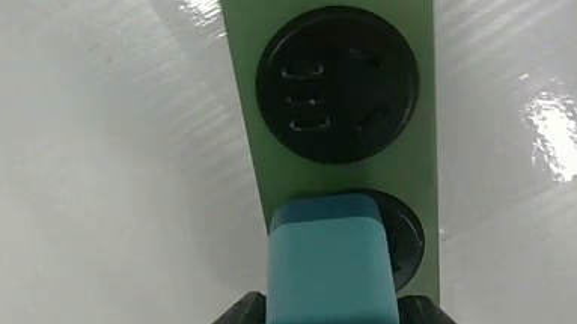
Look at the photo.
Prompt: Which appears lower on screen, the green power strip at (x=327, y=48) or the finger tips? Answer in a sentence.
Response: The finger tips are lower in the camera image.

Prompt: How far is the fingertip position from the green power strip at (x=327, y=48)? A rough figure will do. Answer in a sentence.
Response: The distance from the fingertips to the green power strip at (x=327, y=48) is 61 mm.

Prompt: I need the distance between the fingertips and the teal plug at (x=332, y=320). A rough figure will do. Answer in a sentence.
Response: Measured at the fingertips, my distance to the teal plug at (x=332, y=320) is 33 mm.

